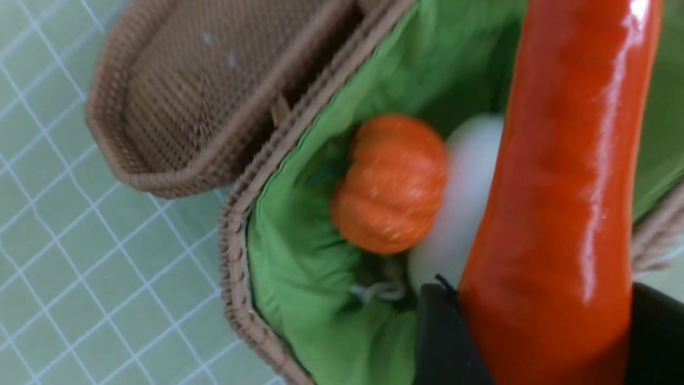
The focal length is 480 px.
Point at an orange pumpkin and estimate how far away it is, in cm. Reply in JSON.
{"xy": [386, 202], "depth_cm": 24.4}
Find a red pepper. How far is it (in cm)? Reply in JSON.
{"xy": [545, 287], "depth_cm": 9.4}
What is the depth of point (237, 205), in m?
0.24
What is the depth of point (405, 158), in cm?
24.5
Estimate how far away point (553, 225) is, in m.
0.10
